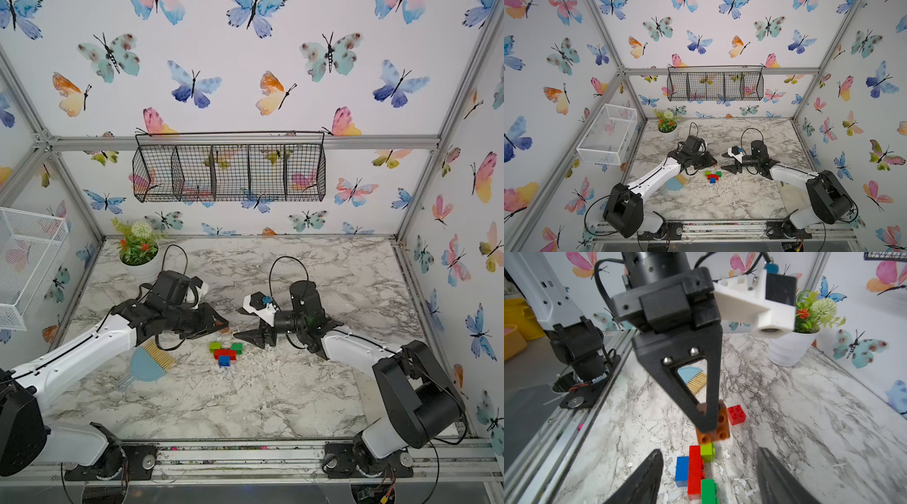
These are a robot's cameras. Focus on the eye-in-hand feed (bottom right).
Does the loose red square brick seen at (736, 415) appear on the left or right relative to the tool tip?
Right

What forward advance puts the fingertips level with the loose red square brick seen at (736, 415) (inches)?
6.7in

